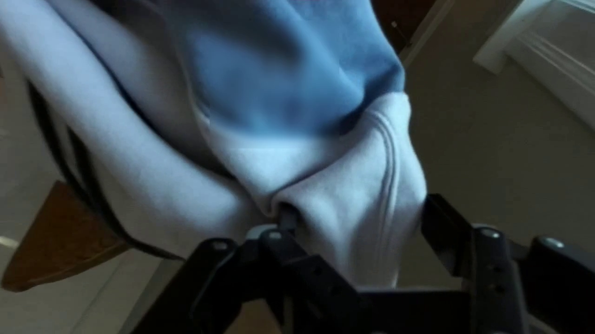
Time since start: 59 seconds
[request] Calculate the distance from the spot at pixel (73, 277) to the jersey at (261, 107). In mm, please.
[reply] About 957 mm apart.
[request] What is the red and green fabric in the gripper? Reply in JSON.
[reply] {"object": "fabric, possibly a garment", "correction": "it is blue and whitish, not red and green"}
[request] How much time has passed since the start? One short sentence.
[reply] 59 seconds have passed since the start.
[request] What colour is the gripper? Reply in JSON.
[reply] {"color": "black"}
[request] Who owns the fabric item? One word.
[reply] Unknown
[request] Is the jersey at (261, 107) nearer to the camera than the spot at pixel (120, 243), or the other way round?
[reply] The jersey at (261, 107) is nearer the lens.
